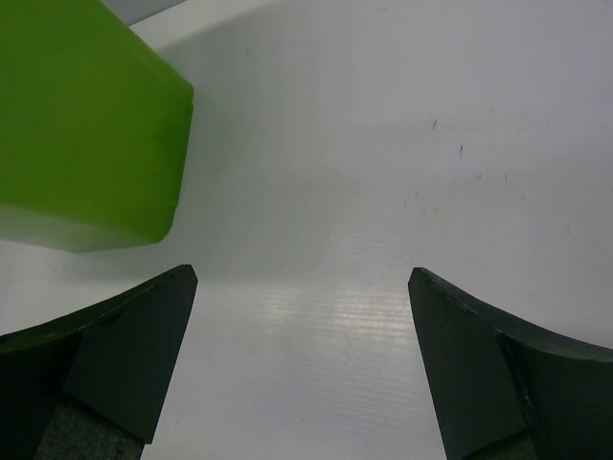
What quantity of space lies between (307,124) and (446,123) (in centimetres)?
14.5

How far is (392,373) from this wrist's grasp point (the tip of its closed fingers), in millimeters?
188

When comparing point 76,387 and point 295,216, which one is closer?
point 76,387

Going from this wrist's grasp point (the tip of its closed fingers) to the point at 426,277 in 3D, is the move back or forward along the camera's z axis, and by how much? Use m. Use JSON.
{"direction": "back", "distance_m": 0.022}

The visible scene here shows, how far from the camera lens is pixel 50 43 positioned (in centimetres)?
33.6

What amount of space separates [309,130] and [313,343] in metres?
0.217

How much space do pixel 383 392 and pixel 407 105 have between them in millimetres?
255

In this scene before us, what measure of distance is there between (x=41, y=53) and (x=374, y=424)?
422mm

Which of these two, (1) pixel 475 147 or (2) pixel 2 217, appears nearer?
(1) pixel 475 147

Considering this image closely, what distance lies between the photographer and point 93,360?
84 millimetres

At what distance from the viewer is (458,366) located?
97 mm

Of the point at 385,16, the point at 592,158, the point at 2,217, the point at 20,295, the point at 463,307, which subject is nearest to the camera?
the point at 463,307

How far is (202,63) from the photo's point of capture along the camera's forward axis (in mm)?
520

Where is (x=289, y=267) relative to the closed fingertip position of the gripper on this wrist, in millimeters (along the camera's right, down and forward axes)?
(-19, 20, 217)

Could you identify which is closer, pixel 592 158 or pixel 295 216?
pixel 592 158

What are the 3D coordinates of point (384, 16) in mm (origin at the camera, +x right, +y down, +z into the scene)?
(74, -224, 397)

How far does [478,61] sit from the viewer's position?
33.4 centimetres

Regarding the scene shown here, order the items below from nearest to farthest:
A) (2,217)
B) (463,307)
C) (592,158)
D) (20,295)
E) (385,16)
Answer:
(463,307)
(592,158)
(2,217)
(385,16)
(20,295)

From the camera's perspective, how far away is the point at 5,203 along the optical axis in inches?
12.50

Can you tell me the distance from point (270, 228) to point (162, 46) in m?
0.390

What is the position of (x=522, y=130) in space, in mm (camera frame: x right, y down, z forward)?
(168, -78, 301)

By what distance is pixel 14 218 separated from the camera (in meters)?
0.355

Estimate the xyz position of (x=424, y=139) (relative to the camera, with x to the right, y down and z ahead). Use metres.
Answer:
(0.099, -0.079, 0.338)

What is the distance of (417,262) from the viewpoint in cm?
31.1

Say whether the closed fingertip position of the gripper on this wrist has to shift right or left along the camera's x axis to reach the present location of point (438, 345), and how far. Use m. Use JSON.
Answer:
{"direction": "right", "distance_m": 0.043}

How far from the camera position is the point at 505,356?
7.3 cm

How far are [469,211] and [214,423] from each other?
0.997 feet
